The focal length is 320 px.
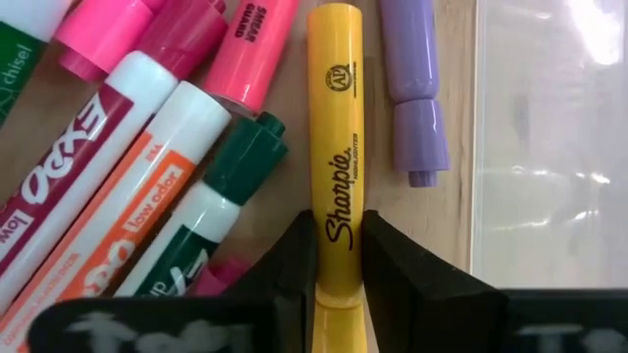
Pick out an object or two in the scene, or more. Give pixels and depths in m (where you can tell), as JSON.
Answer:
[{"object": "purple marker", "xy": [412, 98], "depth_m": 0.103}, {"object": "clear tub", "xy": [549, 147]}, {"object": "yellow marker", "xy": [334, 147], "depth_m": 0.094}, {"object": "green-capped marker", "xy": [212, 221], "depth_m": 0.090}]

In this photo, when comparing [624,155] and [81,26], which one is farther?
[624,155]

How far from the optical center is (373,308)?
0.088 metres

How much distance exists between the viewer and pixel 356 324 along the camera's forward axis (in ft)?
0.321

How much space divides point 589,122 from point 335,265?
11.7cm

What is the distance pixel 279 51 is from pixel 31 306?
0.096m

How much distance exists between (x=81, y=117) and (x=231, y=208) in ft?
0.154

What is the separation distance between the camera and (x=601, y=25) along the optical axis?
0.416 feet

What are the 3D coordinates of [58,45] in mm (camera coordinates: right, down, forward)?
(-77, -39, 96)

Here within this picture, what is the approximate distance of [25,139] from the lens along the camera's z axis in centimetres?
9.5

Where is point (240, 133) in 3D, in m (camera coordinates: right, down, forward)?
(-0.021, -0.011, 0.092)

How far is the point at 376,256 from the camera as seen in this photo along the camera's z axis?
0.272 ft

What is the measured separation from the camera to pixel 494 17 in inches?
4.72

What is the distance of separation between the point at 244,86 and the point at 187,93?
0.016m

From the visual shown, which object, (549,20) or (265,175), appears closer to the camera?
(265,175)

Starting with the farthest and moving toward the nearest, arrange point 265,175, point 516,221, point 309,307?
point 516,221 → point 265,175 → point 309,307

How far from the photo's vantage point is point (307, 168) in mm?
106

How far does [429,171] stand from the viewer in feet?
0.336
